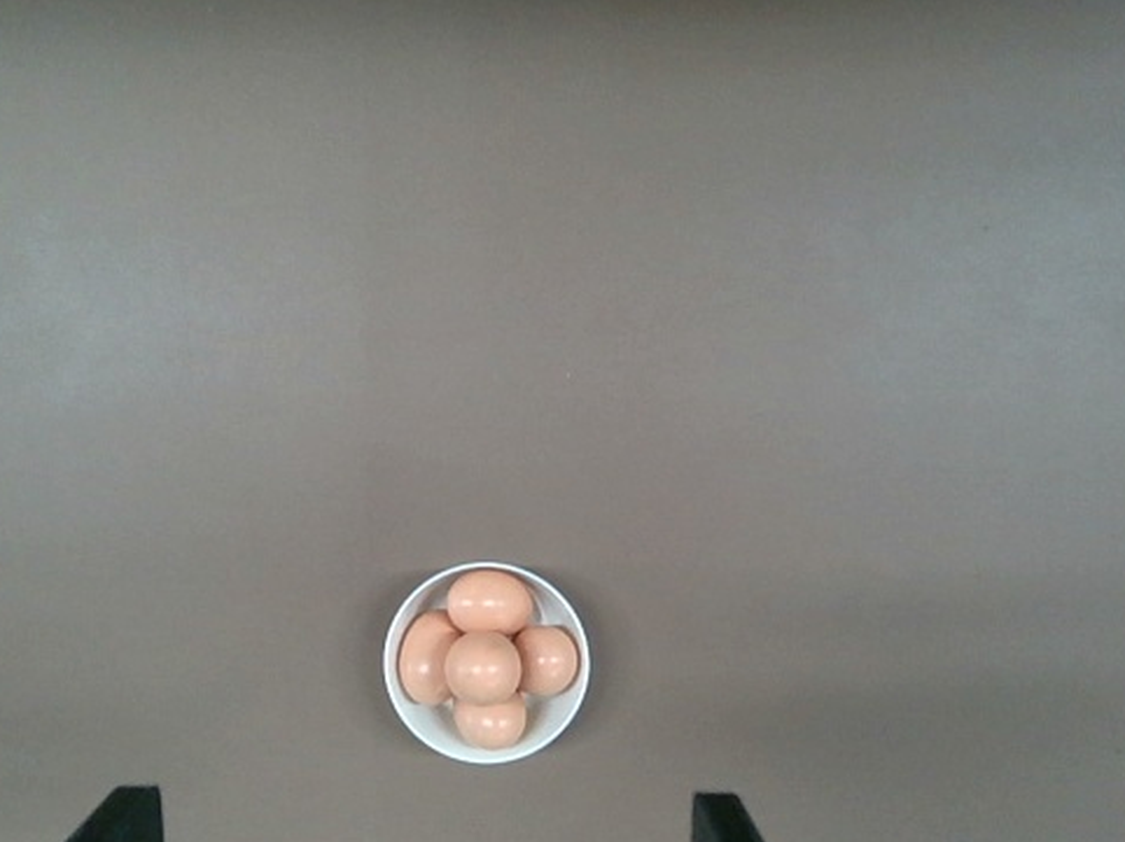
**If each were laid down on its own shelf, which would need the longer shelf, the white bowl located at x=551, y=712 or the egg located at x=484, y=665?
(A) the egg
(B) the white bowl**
(B) the white bowl

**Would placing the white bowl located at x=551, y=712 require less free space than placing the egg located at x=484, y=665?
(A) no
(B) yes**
(A) no

